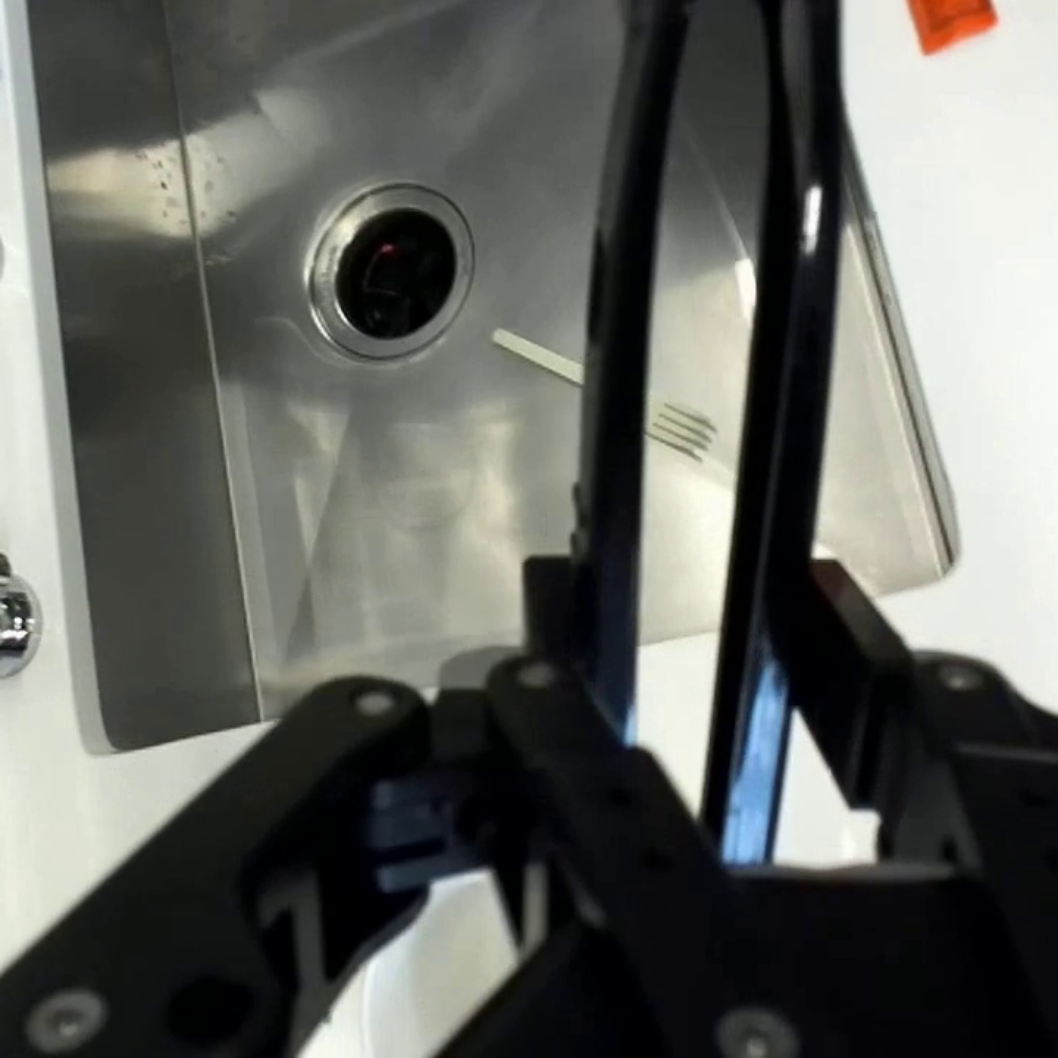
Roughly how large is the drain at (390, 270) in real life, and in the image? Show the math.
Actual size: about 11.8 cm
Opposite edges: (350, 352), (430, 192)
Size in pixels = sqrt((430 - 350)^2 + (352 - 192)^2) = 179 px
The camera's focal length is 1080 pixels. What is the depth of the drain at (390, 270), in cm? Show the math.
Depth = focal length * actual size / size in pixels = 1080 * 11.8 / 179 = 71.2 cm
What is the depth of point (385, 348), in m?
0.70
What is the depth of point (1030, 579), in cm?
38.9
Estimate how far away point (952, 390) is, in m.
0.41
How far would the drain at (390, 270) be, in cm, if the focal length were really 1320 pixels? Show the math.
Depth = focal length * actual size / size in pixels = 1320 * 11.8 / 179 = 87.0 cm
